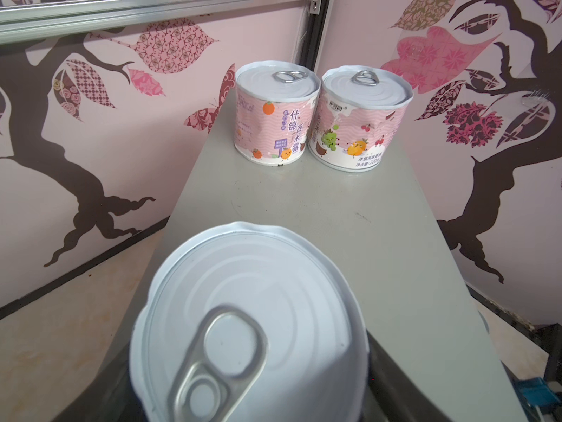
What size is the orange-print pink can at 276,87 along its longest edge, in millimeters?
96
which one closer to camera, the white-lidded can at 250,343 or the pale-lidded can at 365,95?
white-lidded can
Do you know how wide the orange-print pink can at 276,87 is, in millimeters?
67
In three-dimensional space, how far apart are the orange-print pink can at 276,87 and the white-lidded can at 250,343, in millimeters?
183
